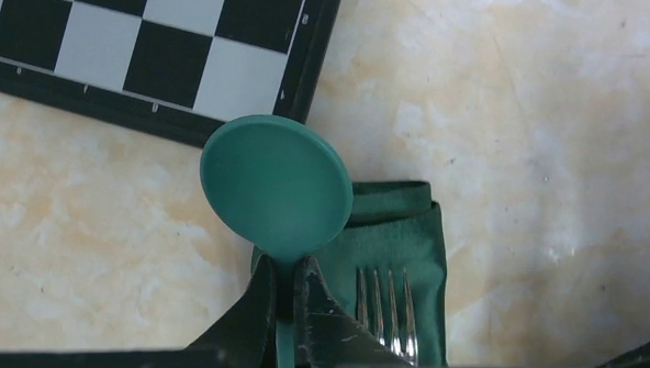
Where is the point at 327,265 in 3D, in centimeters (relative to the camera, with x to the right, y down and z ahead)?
(0.1, 3.5, 20.6)

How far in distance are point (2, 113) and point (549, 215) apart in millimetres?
279

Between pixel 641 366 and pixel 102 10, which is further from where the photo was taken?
pixel 102 10

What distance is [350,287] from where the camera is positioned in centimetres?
20.9

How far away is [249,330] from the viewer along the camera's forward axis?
8.7 cm

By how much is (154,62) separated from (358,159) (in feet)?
0.35

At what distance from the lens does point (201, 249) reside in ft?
0.76

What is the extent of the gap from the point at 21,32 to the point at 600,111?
278 millimetres

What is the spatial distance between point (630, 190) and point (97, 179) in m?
0.26

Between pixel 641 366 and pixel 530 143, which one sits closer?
pixel 641 366

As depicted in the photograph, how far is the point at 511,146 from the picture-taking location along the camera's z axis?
232 mm

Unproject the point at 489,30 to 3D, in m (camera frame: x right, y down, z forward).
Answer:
(0.078, -0.073, 0.236)

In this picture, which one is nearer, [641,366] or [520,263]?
[641,366]

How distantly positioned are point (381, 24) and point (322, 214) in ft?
0.46

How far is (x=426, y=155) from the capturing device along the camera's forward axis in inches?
9.15

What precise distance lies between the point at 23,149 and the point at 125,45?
0.08m

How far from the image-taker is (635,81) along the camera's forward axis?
0.23 m

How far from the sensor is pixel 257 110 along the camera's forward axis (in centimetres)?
21.4

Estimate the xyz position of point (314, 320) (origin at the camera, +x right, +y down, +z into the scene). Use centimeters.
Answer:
(-0.2, 2.7, 9.3)

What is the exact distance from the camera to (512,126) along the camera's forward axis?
9.16 inches

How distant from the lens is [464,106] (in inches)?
9.20
